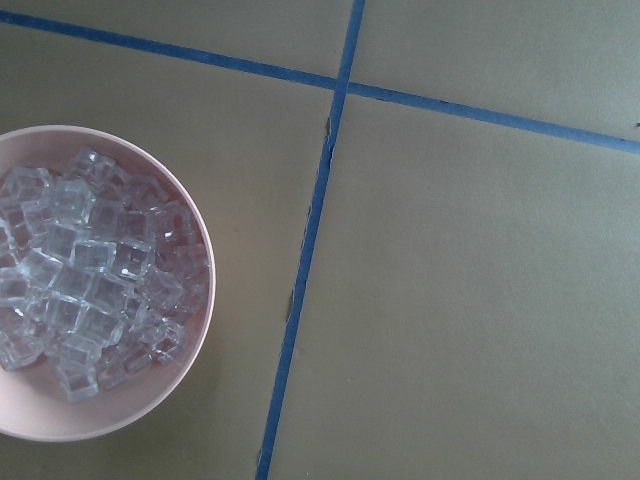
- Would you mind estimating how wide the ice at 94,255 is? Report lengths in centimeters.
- approximately 2.8 centimetres
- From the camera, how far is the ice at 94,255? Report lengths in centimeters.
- approximately 33.0 centimetres
